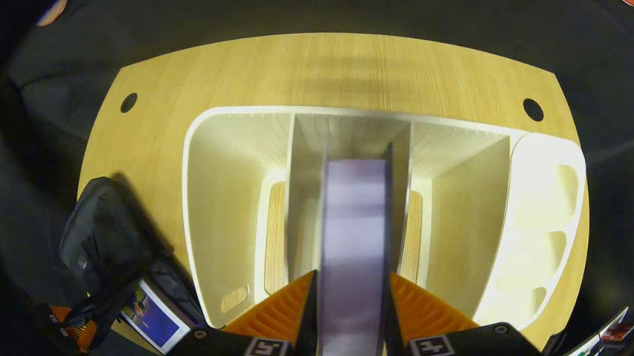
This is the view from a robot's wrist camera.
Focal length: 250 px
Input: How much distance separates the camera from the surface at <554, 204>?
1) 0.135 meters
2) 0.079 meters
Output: 1
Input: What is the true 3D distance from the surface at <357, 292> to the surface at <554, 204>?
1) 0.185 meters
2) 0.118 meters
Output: 1
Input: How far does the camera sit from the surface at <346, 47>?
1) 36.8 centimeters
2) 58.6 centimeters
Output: 1
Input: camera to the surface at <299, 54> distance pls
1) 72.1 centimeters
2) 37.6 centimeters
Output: 2
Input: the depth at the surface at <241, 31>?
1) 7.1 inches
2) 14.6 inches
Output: 2
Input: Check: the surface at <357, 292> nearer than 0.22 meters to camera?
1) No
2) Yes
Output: 2
